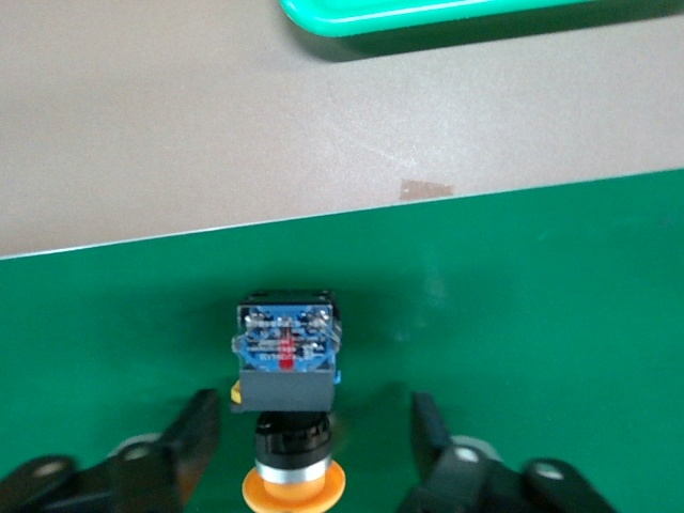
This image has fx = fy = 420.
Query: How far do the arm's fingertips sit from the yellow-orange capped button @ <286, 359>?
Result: 3.4 centimetres
